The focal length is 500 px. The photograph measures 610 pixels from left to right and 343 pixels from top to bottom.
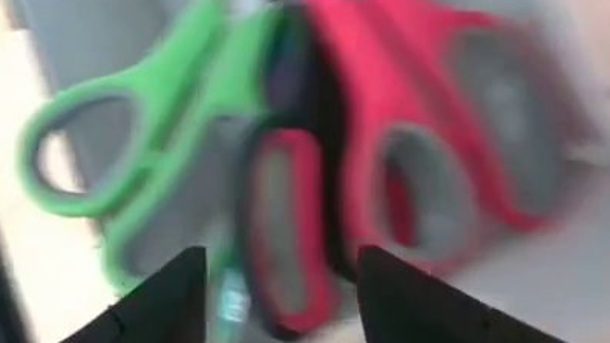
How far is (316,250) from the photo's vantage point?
149 millimetres

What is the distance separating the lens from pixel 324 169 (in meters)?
0.152

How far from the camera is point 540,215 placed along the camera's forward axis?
0.182 m

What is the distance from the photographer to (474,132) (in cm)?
15.2

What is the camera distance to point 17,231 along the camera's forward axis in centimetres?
30.6

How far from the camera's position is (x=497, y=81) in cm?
18.2

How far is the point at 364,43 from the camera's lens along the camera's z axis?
5.82 inches

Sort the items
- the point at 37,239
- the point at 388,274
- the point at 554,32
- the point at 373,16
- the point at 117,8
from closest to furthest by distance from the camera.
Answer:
the point at 388,274, the point at 373,16, the point at 554,32, the point at 117,8, the point at 37,239

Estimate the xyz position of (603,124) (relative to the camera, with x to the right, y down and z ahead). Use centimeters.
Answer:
(9.5, -1.5, 17.3)

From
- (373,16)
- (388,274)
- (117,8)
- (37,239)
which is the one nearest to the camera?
(388,274)

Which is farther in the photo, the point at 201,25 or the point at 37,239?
the point at 37,239

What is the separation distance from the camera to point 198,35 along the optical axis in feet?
0.510

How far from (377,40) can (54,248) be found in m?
0.245

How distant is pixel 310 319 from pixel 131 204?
6.5cm

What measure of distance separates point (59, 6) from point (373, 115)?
0.386ft

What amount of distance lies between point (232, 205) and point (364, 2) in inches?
2.78

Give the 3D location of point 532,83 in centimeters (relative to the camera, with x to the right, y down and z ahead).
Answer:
(7.5, -2.9, 17.8)

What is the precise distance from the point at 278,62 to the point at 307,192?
1.62 inches

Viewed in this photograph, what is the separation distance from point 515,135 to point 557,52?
0.029 meters

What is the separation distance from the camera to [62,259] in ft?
0.952

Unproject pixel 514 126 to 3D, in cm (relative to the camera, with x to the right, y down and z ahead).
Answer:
(7.1, -1.5, 18.2)

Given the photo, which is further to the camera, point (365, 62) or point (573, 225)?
point (573, 225)

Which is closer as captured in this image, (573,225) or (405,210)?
(405,210)
